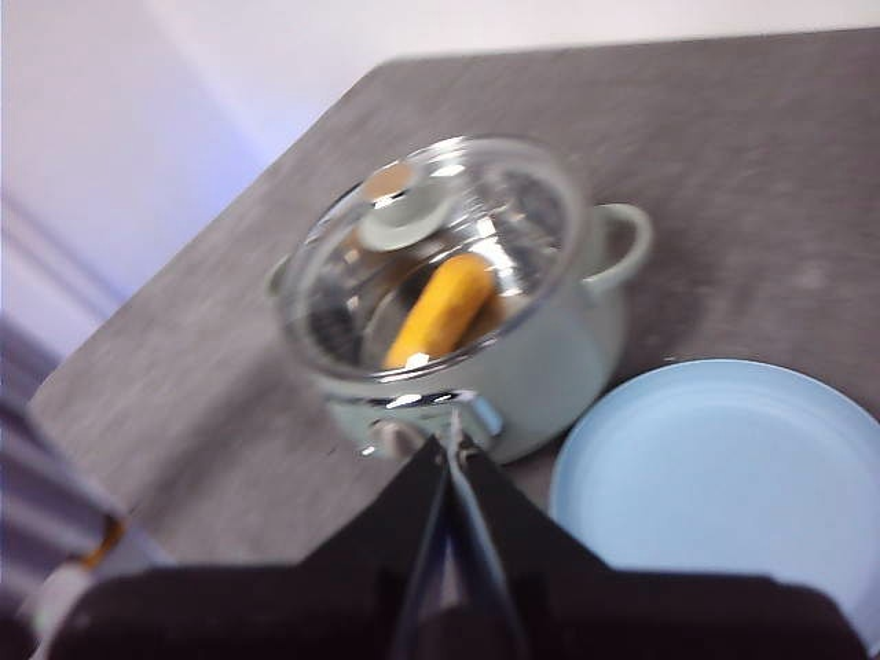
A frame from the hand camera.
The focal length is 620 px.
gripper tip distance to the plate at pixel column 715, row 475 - 313mm
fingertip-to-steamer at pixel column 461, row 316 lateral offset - right 9mm
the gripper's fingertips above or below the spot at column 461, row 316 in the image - below
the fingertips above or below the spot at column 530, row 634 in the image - above
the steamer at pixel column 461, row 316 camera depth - 479mm
